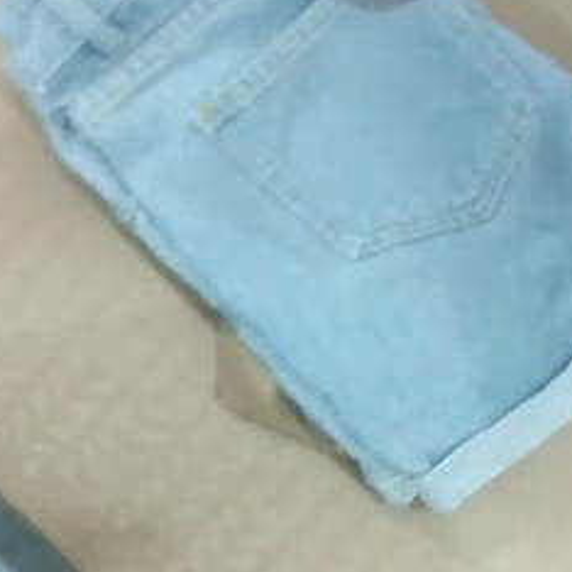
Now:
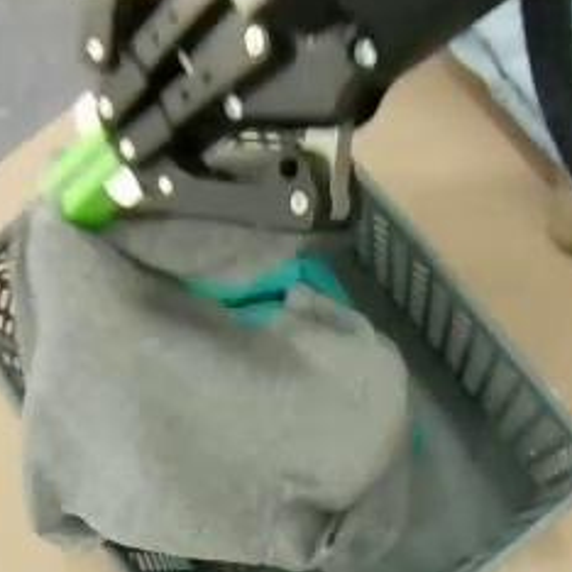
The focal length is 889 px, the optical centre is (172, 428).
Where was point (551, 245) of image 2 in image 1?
[224, 412]
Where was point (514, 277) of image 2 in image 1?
[180, 462]
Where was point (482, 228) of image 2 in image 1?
[132, 398]
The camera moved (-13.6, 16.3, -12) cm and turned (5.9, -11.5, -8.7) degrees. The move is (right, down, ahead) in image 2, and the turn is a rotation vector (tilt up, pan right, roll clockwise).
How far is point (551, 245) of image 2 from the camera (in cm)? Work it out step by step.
In image 1: (224, 412)
Lens distortion: too large to triangulate
Estimated depth ≈ 53.3 cm
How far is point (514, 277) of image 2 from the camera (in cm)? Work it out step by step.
In image 1: (180, 462)
Lens distortion: too large to triangulate
Estimated depth ≈ 53.5 cm
